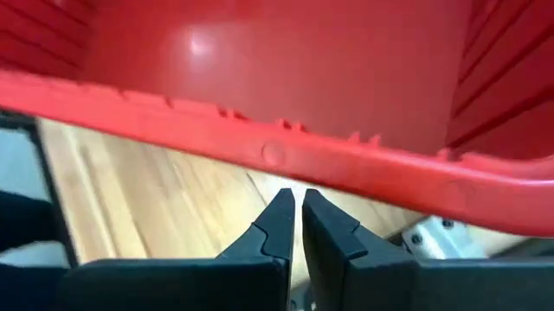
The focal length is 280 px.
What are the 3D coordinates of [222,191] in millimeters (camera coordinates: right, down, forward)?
(-53, 36, 284)

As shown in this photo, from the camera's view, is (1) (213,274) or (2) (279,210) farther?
(2) (279,210)

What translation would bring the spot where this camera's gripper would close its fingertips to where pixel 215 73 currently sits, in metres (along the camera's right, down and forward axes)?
(-0.062, -0.091, 0.140)

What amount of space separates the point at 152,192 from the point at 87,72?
136 millimetres

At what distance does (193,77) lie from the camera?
0.253 meters

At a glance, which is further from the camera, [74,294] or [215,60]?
[215,60]

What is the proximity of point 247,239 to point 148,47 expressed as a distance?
0.263m

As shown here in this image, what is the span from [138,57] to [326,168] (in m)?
0.250

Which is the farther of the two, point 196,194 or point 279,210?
point 196,194

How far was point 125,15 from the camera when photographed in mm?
281

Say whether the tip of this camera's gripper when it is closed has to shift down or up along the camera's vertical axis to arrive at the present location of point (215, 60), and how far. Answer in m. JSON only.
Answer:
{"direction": "up", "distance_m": 0.103}

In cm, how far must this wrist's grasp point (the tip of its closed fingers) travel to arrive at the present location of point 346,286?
5.3

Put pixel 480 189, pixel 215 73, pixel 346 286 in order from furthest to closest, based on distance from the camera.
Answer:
pixel 215 73 → pixel 480 189 → pixel 346 286

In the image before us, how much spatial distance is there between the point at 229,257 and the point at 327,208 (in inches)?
1.46

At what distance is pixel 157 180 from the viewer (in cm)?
30.3

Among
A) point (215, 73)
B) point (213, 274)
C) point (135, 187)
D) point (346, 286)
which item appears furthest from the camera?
point (135, 187)

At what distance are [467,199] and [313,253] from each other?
0.048m

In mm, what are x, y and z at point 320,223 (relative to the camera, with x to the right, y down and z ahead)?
(12, 18, 76)

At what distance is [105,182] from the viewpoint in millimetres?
317

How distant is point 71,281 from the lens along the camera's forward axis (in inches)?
1.38

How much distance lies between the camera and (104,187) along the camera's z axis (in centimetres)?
31.6

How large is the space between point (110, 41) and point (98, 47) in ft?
0.047

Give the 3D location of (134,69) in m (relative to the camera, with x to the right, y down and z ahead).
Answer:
(-0.133, -0.082, 0.267)

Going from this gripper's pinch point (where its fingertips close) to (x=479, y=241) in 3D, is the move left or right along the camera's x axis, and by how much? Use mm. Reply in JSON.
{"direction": "right", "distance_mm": 169}

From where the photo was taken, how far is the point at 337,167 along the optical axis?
0.306 ft

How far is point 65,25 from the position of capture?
25.5cm

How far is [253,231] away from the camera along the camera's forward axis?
0.071m
